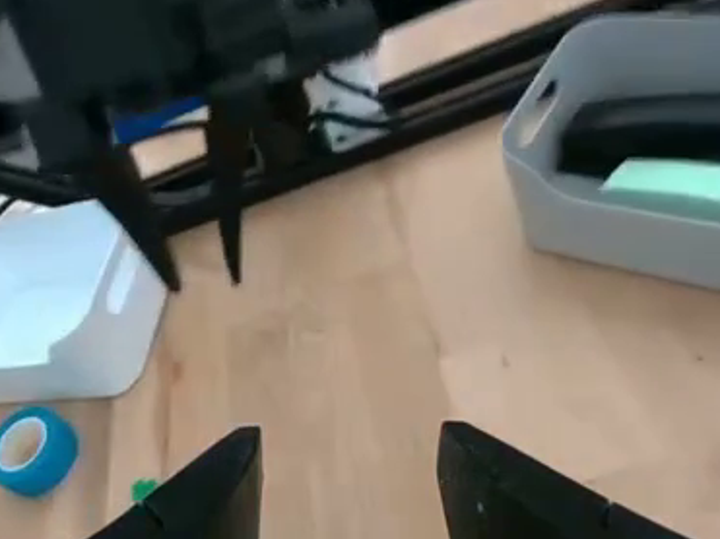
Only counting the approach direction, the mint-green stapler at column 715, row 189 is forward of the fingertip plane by 0.245 m.
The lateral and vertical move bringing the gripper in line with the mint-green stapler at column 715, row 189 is 0.217 m right and 0.015 m up.
